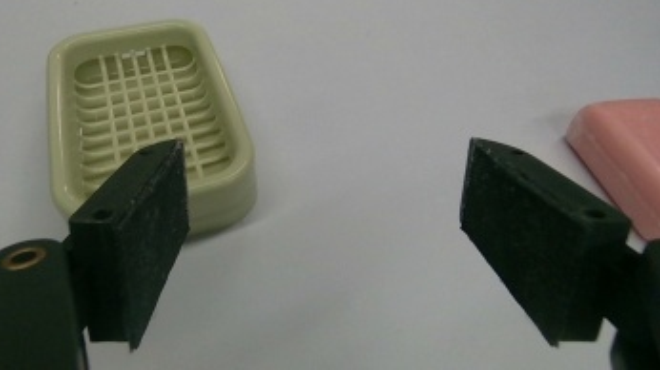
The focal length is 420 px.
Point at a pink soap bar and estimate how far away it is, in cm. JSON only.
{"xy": [626, 136], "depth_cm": 20.9}
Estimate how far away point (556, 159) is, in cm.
23.3
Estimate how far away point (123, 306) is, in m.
0.069
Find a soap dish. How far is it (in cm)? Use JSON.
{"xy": [140, 94], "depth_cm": 22.7}
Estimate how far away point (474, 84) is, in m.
0.270
